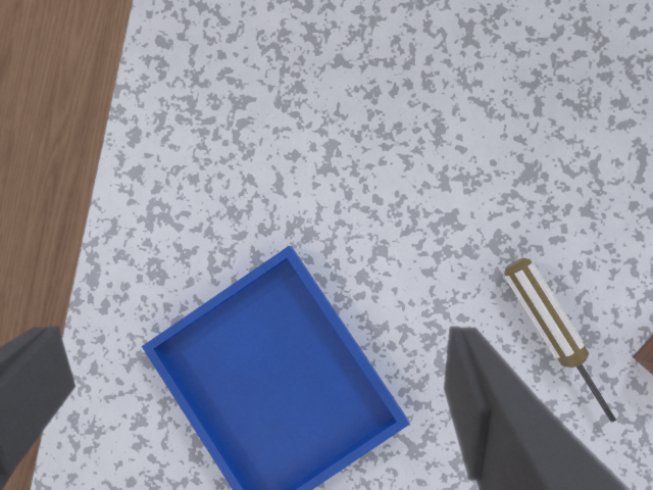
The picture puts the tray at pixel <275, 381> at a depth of 35.6 cm.
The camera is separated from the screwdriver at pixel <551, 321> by 33.0 cm.
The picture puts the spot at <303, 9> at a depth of 37.1 cm.
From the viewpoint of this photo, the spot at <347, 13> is 36.9 cm away.
